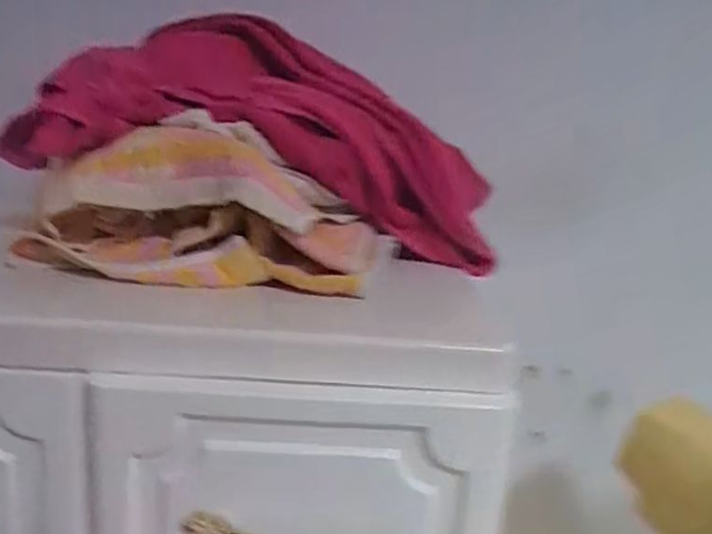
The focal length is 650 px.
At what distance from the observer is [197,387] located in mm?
357

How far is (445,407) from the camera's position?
0.361 meters

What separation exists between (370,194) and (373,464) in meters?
0.223

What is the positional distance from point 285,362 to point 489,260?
217 millimetres

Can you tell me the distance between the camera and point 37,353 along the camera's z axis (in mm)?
356

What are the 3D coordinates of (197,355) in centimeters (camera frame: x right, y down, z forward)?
(-8.9, 5.0, 36.1)

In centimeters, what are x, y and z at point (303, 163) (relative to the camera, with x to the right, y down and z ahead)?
(-3.9, -7.8, 48.4)

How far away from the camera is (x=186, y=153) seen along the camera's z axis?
1.492 feet

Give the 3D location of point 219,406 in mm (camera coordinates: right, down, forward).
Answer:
(-76, 77, 356)

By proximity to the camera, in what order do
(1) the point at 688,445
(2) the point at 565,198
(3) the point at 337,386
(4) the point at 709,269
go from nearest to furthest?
(3) the point at 337,386
(1) the point at 688,445
(2) the point at 565,198
(4) the point at 709,269

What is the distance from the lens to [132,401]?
355 mm

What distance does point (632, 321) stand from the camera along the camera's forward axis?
29.41 inches

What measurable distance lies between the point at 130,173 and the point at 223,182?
78 mm

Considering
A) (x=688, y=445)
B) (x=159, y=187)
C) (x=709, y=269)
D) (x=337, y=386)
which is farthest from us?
(x=709, y=269)

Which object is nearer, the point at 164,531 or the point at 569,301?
the point at 164,531

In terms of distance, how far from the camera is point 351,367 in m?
0.364

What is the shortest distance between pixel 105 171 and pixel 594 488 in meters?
0.680

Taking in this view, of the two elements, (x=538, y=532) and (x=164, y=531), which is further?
(x=538, y=532)

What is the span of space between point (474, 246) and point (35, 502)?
13.78 inches

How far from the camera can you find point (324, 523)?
1.257 feet

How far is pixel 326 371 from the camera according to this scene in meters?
0.365

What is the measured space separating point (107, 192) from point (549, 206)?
0.406m

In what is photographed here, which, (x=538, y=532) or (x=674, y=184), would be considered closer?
(x=674, y=184)
